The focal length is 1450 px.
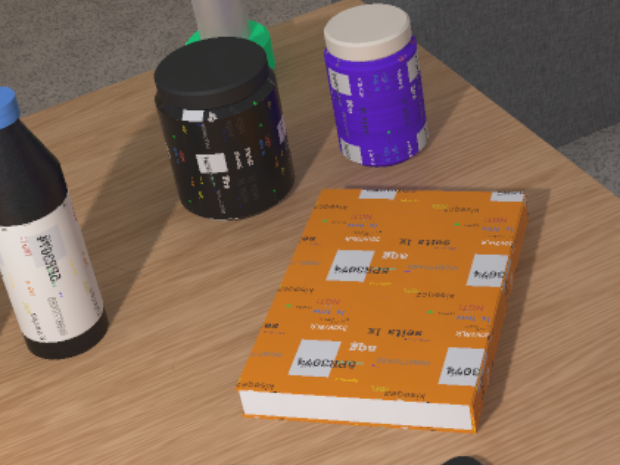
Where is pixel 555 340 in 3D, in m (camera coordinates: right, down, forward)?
(0.150, 0.066, 0.888)

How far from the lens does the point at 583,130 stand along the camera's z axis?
2.528 m

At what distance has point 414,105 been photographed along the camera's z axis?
1051 mm

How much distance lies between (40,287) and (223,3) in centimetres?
34.7

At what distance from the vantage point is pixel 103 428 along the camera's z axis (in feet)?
2.908

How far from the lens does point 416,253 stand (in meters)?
0.943

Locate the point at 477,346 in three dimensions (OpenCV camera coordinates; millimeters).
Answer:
(99, 67, 859)

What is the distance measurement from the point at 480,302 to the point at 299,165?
0.249 meters

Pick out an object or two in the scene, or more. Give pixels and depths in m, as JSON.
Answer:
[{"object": "jar", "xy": [376, 86], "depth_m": 1.027}, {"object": "book", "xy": [389, 311], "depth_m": 0.899}, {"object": "bottle", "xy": [33, 231], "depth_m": 0.891}]

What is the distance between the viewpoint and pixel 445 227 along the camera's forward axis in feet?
3.154

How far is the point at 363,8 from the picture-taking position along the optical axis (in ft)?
3.462

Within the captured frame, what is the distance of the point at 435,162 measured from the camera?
1068 millimetres

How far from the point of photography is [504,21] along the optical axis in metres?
2.341
